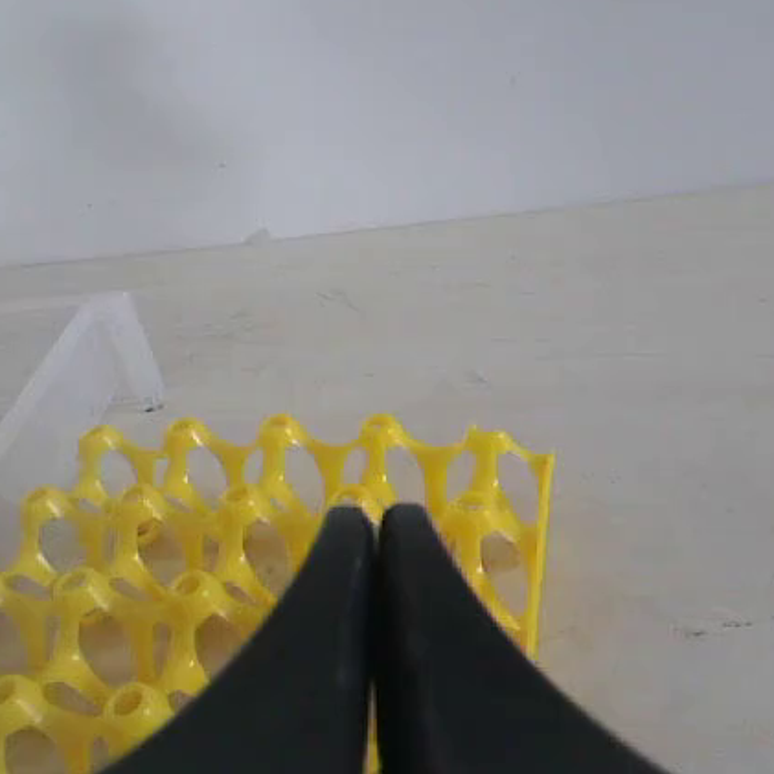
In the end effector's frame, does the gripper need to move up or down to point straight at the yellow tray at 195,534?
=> down
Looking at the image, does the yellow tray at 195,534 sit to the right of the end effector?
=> no
